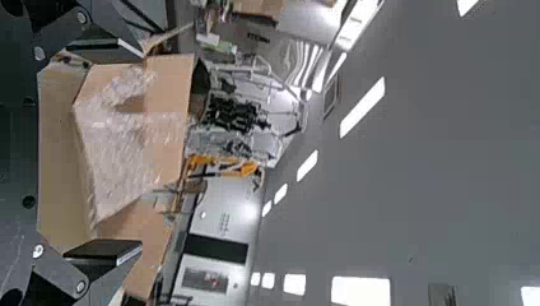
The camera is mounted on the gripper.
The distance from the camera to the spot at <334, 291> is 3.526 m.
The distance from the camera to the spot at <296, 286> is 5.118 m.
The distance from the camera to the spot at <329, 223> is 4.323 m.
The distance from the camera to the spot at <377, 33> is 4.170 m.
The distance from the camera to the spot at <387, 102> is 3.400 m.
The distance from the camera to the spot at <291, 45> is 4.656 m.
